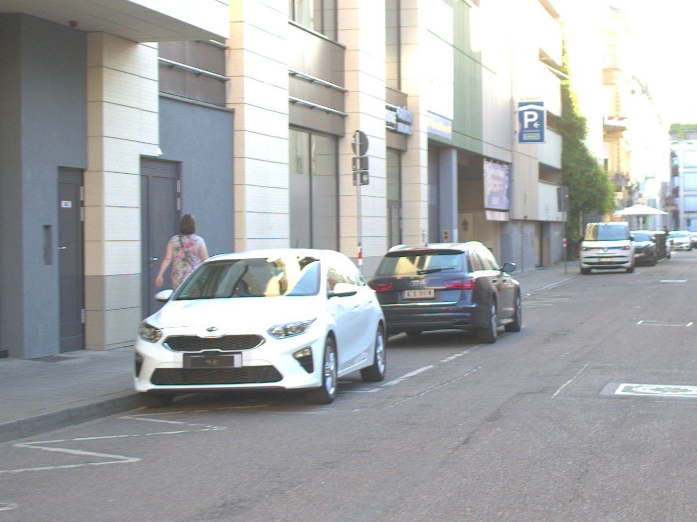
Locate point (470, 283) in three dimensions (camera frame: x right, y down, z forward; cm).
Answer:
(170, 30, 2310)

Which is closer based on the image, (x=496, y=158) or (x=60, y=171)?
(x=60, y=171)

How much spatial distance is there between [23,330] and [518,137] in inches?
1577

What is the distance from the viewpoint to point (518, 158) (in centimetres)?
5764

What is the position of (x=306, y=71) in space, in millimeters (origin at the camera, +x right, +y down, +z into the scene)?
(-761, -3407, 29887)

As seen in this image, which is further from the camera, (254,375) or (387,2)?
(387,2)

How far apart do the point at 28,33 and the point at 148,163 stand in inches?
128

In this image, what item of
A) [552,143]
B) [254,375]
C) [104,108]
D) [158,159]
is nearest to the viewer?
[254,375]

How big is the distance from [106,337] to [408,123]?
19.1 metres

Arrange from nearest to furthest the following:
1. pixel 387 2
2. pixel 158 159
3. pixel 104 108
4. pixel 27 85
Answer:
pixel 27 85 < pixel 104 108 < pixel 158 159 < pixel 387 2

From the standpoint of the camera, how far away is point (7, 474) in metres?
10.7

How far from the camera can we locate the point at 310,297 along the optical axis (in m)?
15.3

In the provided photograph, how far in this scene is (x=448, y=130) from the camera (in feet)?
143

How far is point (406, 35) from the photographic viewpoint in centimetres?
4060

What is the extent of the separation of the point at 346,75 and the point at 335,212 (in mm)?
2847

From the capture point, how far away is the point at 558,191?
68.1 meters

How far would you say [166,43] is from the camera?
21.8 meters

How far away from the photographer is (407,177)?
133ft

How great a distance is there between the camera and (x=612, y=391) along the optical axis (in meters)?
15.8

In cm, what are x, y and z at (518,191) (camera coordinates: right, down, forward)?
(590, -242, 5743)

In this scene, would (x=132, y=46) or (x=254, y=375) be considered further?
(x=132, y=46)

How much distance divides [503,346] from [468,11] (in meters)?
26.2

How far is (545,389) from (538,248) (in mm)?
47166
